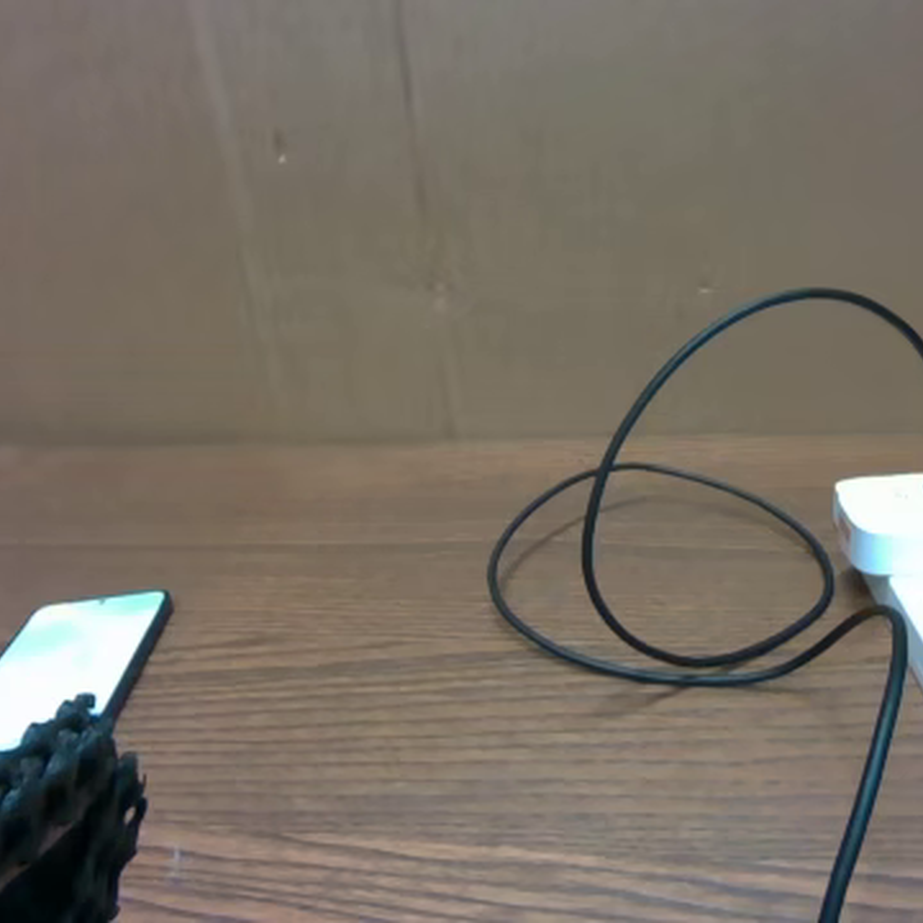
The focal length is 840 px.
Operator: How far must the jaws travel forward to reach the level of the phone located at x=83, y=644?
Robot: The along-axis distance from the fingertips to the phone located at x=83, y=644 works out to 27.3 cm.
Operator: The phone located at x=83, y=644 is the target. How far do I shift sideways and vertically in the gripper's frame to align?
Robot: The in-plane displacement from the gripper axis to the phone located at x=83, y=644 amounts to 24.5 cm left and 19.3 cm down.
